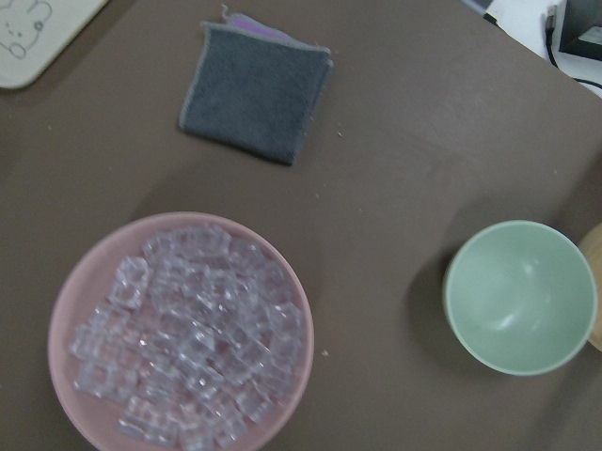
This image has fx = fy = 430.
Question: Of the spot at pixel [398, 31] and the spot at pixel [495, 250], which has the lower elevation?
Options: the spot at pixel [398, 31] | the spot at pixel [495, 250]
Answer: the spot at pixel [398, 31]

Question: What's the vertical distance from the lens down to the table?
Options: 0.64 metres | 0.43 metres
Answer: 0.43 metres

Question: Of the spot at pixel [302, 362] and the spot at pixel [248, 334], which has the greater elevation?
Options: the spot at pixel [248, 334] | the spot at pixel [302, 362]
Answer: the spot at pixel [302, 362]

